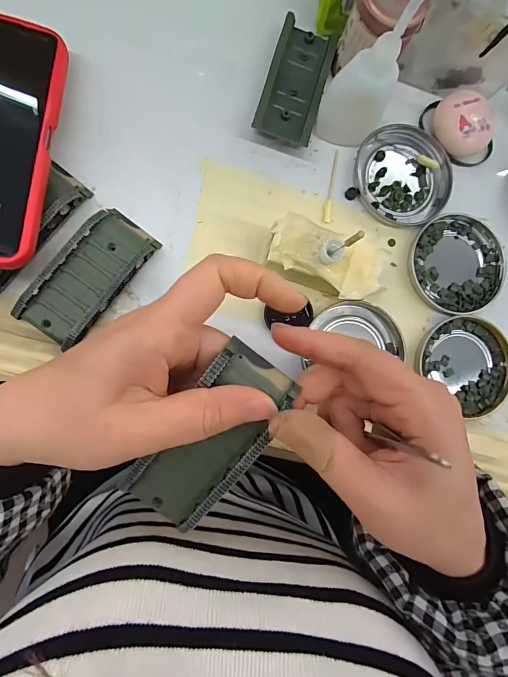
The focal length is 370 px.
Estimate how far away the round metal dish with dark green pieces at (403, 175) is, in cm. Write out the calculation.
Edges: (403, 124), (403, 227)
Actual span ≈ 8.2 cm
Span in pixels = 227 − 124 = 103 px
Distance = focal length × actual span / span in pixels = 370 × 8.2 / 103 = 29.5 cm
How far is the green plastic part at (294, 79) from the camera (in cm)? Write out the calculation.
Edges: (312, 32), (278, 141)
Actual span ≈ 8.6 cm
Span in pixels = √((312 − 278)² + (141 − 32)²) = 114 px
Distance = focal length × actual span / span in pixels = 370 × 8.6 / 114 = 27.9 cm
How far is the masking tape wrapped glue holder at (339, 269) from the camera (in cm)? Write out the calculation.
Edges: (267, 252), (383, 289)
Actual span ≈ 8.6 cm
Span in pixels = √((383 − 267)² + (289 − 252)²) = 122 px
Distance = focal length × actual span / span in pixels = 370 × 8.6 / 122 = 26.1 cm
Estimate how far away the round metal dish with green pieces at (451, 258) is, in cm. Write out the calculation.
Edges: (457, 213), (457, 314)
Actual span ≈ 8.1 cm
Span in pixels = 314 − 213 = 101 px
Distance = focal length × actual span / span in pixels = 370 × 8.1 / 101 = 29.7 cm
